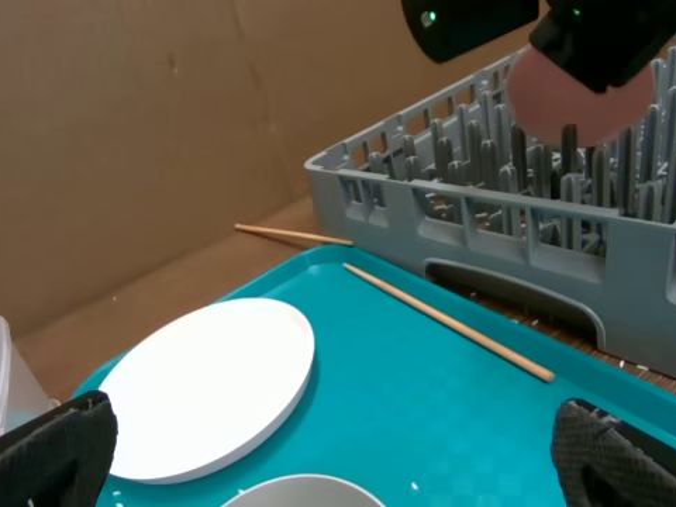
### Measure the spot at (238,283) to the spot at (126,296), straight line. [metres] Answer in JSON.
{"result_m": 0.158}

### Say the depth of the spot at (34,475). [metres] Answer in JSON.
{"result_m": 0.070}

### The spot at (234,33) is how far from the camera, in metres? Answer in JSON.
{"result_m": 0.574}

